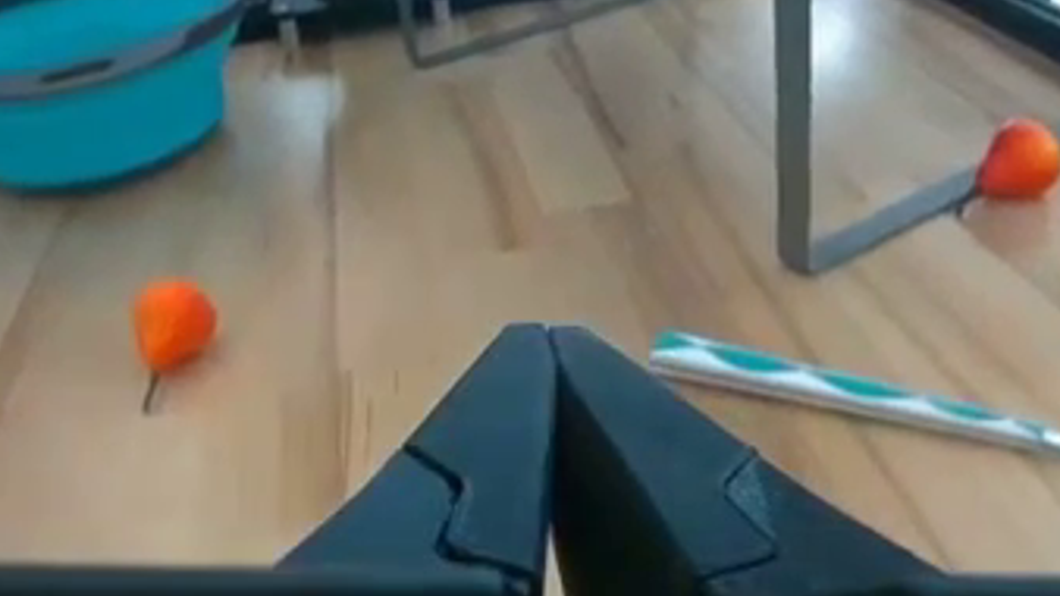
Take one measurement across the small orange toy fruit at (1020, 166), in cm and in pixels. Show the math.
True size ≈ 3.2 cm
Opposite edges: (1020, 120), (1020, 199)
Size in pixels = 199 - 120 = 79 px
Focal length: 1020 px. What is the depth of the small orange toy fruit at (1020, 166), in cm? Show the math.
Depth = focal length · true size / size in pixels = 1020 · 3.2 / 79 = 41.3 cm
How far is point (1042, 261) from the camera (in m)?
0.383
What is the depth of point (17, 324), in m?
0.427
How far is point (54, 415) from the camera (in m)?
0.367
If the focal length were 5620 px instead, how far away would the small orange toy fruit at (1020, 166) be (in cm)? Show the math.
Depth = focal length · true size / size in pixels = 5620 · 3.2 / 79 = 227.6 cm
